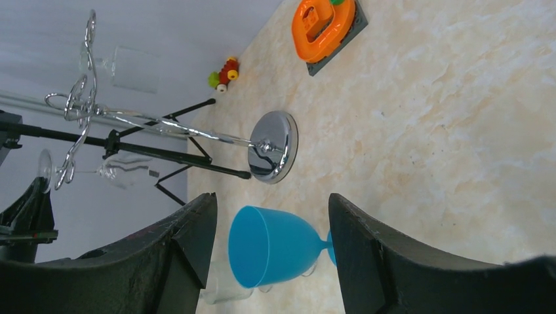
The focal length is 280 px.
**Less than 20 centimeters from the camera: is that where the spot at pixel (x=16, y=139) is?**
No.

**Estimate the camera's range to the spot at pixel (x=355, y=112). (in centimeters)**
42.4 centimeters.

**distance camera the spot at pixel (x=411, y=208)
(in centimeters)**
33.2 centimeters.

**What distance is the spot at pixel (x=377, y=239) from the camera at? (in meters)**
0.085 meters.

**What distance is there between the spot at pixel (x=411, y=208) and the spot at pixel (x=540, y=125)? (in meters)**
0.143 meters.

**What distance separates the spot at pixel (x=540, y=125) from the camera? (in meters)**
0.250 meters.

